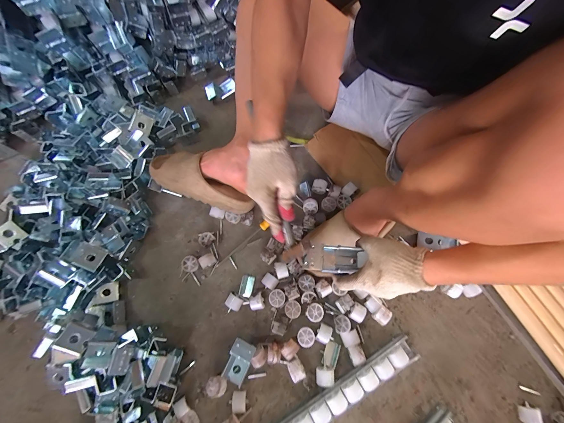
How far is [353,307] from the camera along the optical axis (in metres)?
0.51

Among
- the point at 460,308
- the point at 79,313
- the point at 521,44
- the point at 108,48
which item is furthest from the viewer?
the point at 108,48

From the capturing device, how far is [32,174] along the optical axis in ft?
1.78

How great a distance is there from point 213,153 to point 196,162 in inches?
1.64

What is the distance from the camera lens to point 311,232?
0.55 metres

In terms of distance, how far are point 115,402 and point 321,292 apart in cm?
43.8

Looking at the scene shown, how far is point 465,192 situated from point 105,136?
2.319 feet

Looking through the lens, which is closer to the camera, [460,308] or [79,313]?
[79,313]

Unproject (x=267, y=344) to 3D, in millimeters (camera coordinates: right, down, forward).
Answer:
(-31, 277, 501)

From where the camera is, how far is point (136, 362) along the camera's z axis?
46.4cm

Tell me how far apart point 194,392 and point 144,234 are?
357 mm

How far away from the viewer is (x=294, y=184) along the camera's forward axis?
1.219 ft

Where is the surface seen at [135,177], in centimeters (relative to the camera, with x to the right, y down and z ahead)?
(-36.0, -8.4, 59.0)

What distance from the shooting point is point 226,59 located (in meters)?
0.68

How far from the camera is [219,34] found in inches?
24.61

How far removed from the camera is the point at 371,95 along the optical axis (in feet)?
1.57

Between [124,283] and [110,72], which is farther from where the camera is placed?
[110,72]

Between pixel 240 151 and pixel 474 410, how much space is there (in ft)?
2.26

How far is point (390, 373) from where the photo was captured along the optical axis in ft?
1.49

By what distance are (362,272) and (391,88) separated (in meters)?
0.32

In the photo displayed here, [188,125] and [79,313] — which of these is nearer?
[79,313]

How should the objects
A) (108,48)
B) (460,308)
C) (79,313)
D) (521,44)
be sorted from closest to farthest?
(521,44) → (79,313) → (460,308) → (108,48)

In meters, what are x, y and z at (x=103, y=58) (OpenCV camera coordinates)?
(-0.467, -0.401, 0.631)
